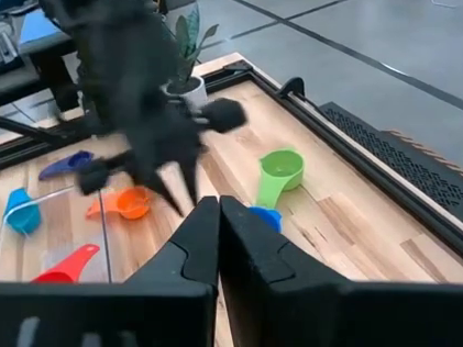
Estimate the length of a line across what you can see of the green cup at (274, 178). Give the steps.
Actual size ≈ 6.9 cm
Edges: (260, 177), (301, 180)
Size in pixels = √((301 − 260)² + (180 − 177)²) = 41 px
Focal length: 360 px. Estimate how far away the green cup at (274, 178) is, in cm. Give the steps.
Depth = focal length × actual size ÷ size in pixels = 360 × 6.9 ÷ 41 = 60.6 cm
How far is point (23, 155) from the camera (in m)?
0.862
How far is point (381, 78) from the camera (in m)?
2.600
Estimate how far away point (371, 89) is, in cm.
251.8
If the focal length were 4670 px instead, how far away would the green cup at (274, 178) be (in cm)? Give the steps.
Depth = focal length × actual size ÷ size in pixels = 4670 × 6.9 ÷ 41 = 785.9 cm
